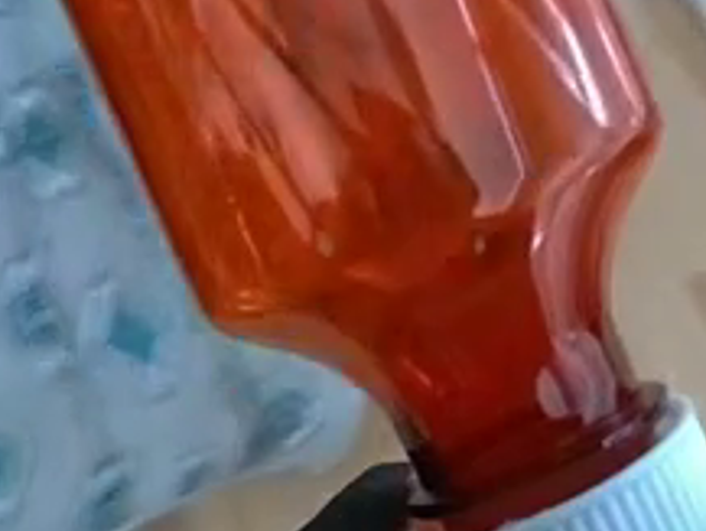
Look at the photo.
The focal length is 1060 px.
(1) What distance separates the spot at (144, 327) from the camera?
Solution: 8.5 inches.
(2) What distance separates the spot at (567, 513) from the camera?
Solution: 3.2 inches.
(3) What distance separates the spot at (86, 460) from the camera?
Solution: 8.5 inches.
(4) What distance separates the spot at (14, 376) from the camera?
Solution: 8.2 inches.
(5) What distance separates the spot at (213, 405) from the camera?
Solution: 9.0 inches.
